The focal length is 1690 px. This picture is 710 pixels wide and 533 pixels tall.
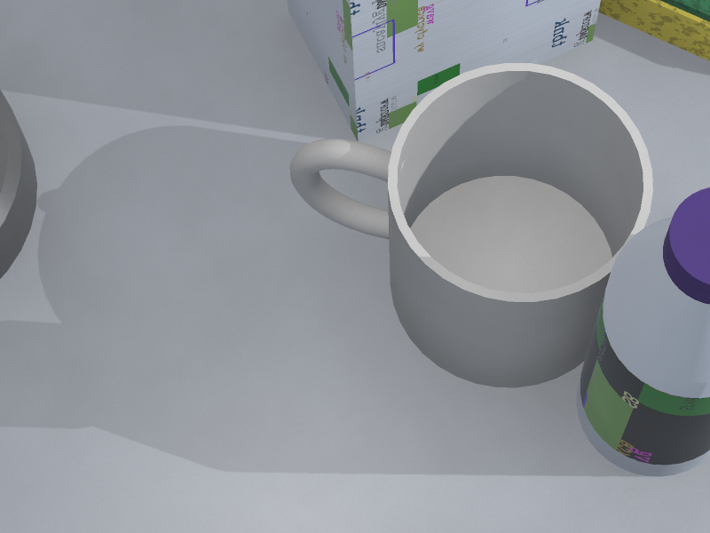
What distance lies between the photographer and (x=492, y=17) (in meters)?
0.594

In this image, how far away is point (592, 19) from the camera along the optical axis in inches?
24.86

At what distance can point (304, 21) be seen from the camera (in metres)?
0.632

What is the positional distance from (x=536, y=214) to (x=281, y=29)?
0.409 feet

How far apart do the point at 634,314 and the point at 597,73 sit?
0.178 metres

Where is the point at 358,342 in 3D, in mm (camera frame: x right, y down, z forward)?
(1, 27, 604)

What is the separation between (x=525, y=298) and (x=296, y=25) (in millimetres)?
183

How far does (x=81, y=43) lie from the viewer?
654mm

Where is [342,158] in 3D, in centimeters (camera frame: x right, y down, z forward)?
(-0.4, -3.5, 55.2)

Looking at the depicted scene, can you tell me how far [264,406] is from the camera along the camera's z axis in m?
0.596

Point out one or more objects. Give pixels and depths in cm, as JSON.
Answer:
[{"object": "mug", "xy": [498, 217], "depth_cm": 61.6}]

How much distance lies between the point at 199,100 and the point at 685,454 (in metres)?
0.226

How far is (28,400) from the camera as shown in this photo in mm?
599

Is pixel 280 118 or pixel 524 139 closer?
pixel 524 139

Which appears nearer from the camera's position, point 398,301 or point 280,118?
point 398,301

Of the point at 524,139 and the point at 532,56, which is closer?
the point at 524,139

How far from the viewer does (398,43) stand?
0.580 metres

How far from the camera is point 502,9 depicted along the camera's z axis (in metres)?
0.592
